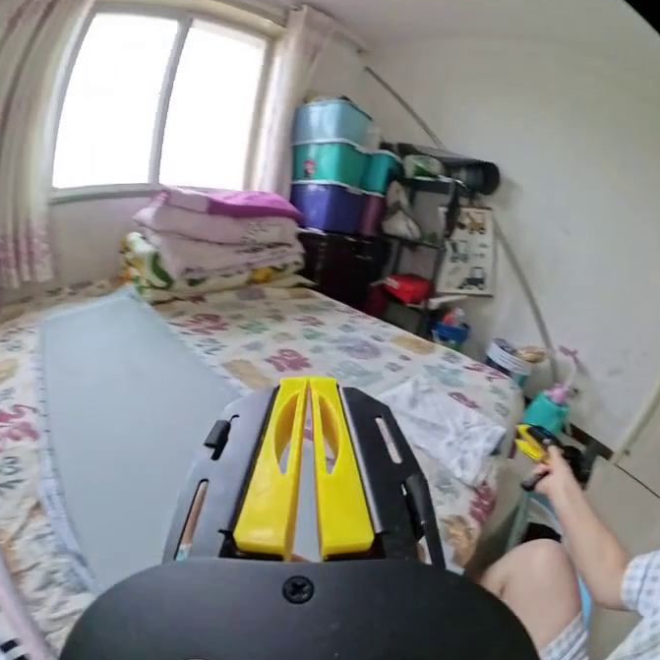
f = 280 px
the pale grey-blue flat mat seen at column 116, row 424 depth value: 0.5m
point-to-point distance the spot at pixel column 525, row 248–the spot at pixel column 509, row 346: 0.8m
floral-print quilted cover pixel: column 303, row 339
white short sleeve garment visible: True
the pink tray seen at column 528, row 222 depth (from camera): Not in view
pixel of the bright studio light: Not found
